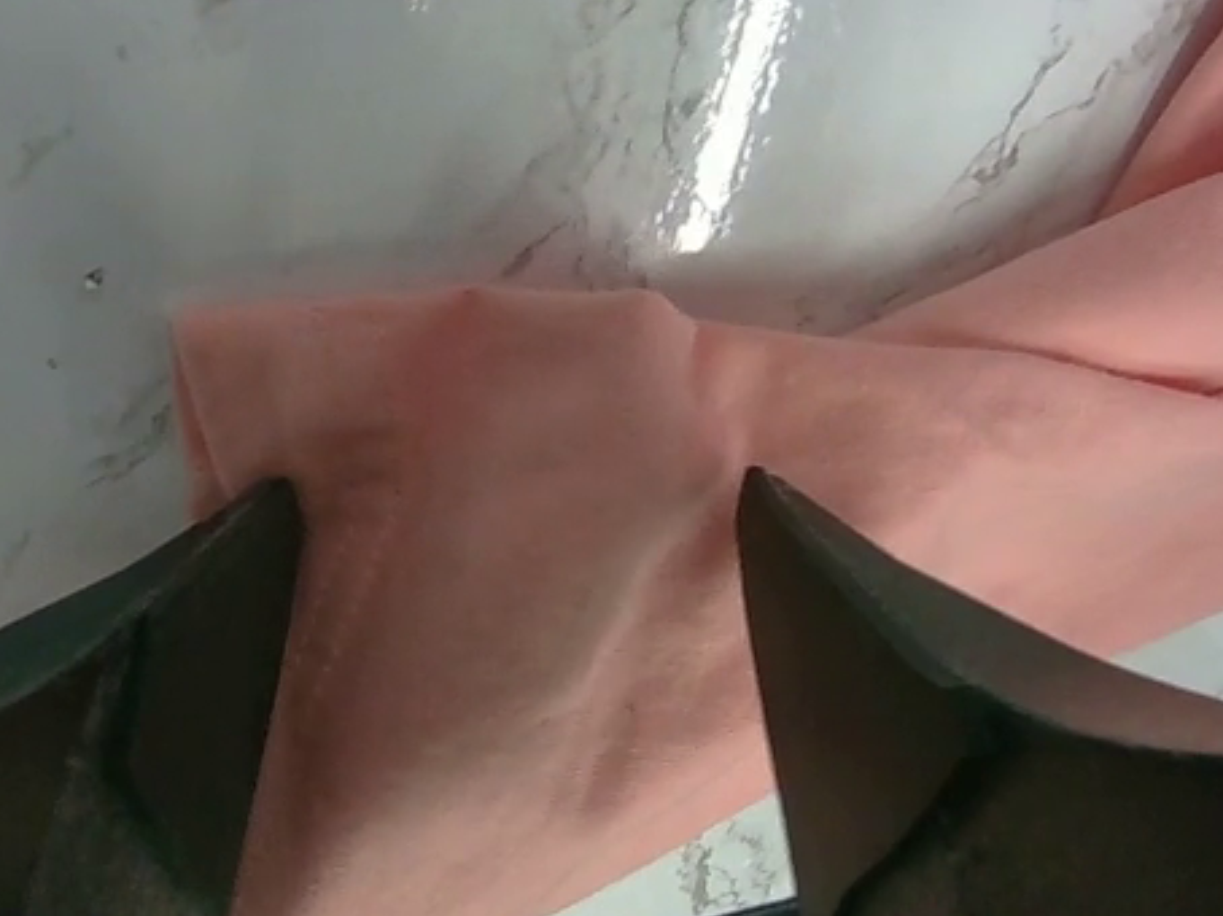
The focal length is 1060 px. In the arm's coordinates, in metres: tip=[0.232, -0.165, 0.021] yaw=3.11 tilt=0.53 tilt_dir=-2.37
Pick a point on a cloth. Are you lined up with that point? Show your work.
Cloth: at (1108, 435)
Going straight down, the gripper lands at: (509, 504)
Offset right in the picture: about 0.102 m
Offset up in the picture: about -0.006 m, ignoring height (the point only appears above the landing spot because of the viewpoint)
Picture right, in the arm's axes = (cos(yaw), sin(yaw)) = (cos(3.11), sin(3.11)) = (-1.000, 0.032)
Picture up, in the arm's axes = (-sin(yaw), cos(yaw)) = (-0.032, -1.000)
Move = offset right * picture right + offset up * picture up = 0.102 * (-1.000, 0.032) + (-0.006) * (-0.032, -1.000) = (-0.102, 0.009) m
New position = tip + move = (0.232, -0.165) + (-0.102, 0.009) = (0.130, -0.156) m
Length of the move = sqrt((-0.102)^2 + 0.009^2) = 0.102 m
Lined up (within 0.02 m)? 0.102 >= 0.02, so no
